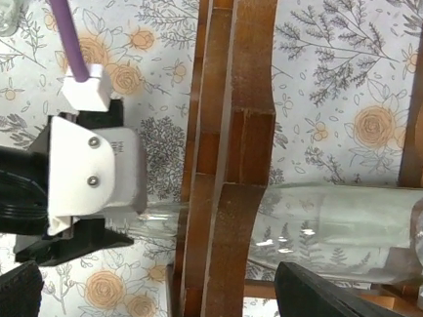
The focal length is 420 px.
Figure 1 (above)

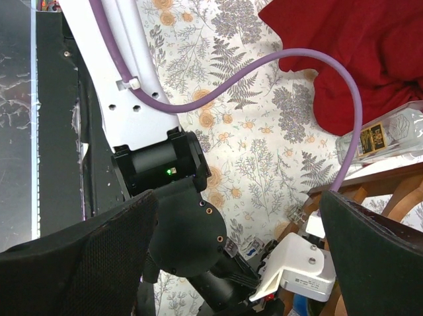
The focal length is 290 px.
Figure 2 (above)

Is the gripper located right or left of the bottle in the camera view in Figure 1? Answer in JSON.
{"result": "left"}
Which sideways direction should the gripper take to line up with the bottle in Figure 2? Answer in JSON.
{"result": "right"}
